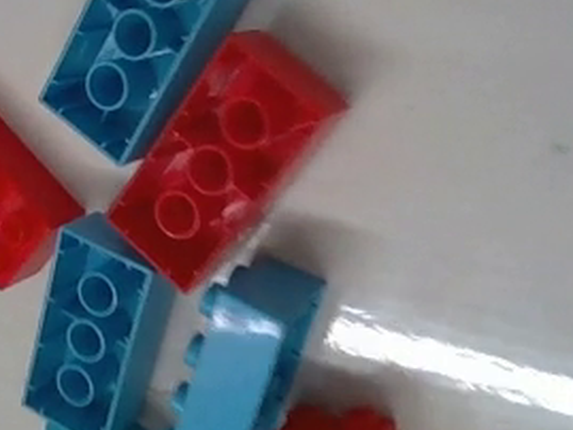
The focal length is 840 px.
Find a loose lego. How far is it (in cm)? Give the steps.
Pixel: (99, 324)
Opposite edges: (42, 320), (158, 348)
Apparent size = sqrt((158 - 42)^2 + (348 - 320)^2) = 119 px
Real size: about 3.6 cm
Depth = focal length * real size / apparent size = 840 * 3.6 / 119 = 25.4 cm
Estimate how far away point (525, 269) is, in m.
0.20
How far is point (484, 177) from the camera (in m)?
0.20
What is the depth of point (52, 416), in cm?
25.6
